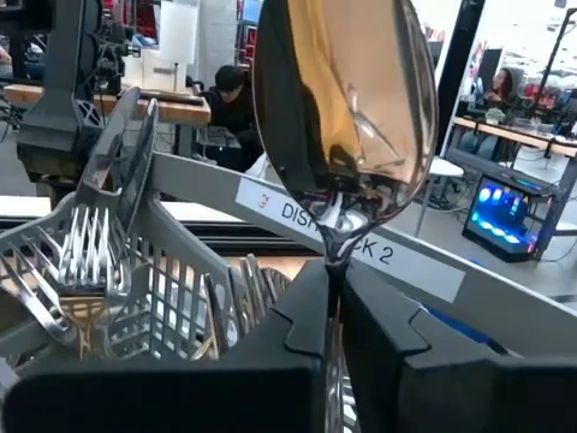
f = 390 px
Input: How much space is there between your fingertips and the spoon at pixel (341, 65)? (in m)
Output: About 0.056 m.
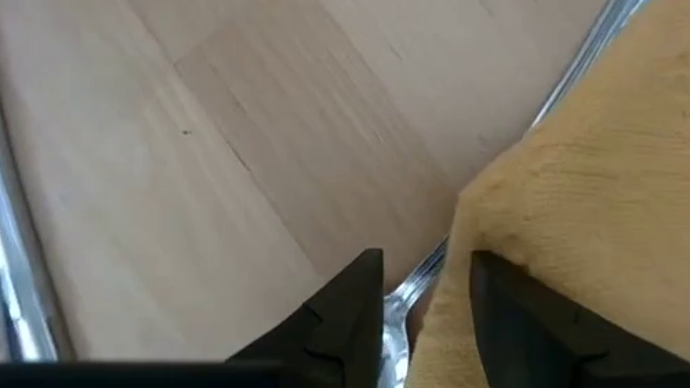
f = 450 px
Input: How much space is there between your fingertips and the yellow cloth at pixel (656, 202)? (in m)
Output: About 0.053 m.
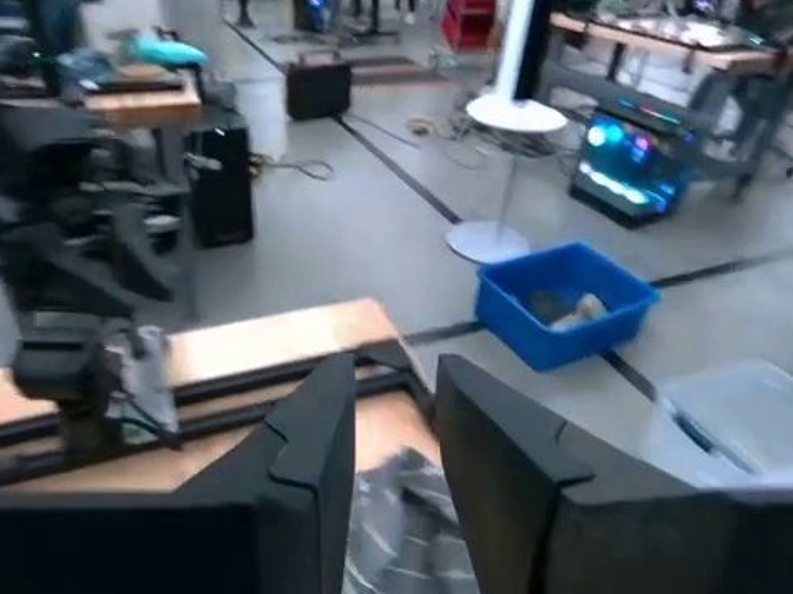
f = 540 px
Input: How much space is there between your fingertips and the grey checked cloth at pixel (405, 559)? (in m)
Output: About 0.417 m.
